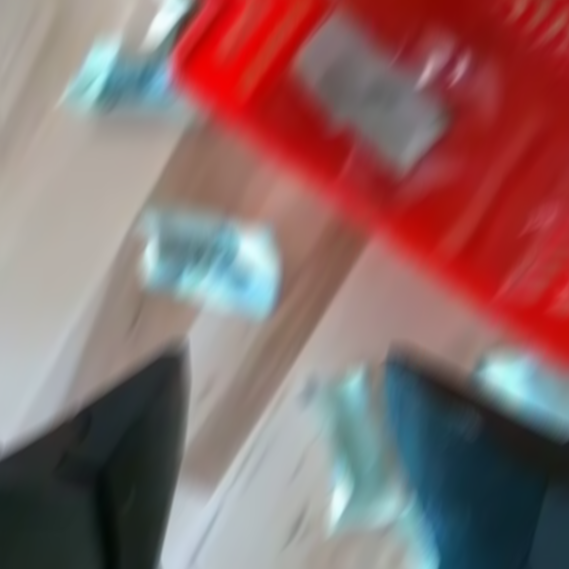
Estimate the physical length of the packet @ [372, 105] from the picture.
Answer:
0.065 m
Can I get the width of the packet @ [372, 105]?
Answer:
0.034 m
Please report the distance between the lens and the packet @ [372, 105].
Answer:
0.202 m
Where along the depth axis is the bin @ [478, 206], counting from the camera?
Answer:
0.197 m
